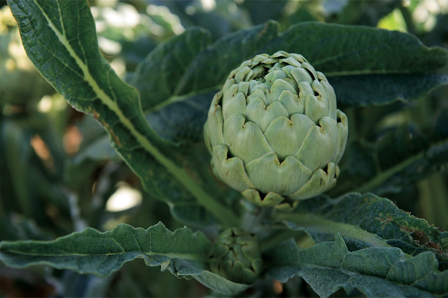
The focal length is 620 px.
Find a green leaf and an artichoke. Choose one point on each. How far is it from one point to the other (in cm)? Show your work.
Green leaf: pixel (318, 45), depth ≈ 48.6 cm
Artichoke: pixel (276, 130), depth ≈ 40.4 cm
Difference across the image ≈ 8.0 cm
Depth difference = 48.6 - 40.4 = 8.2 cm
Total distance = sqrt(difference across the image^2 + depth difference^2) = sqrt(8.0^2 + 8.2^2) = 11.5 cm
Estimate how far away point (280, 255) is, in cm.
46.7
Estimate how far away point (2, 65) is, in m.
0.624
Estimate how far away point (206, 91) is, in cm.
51.9
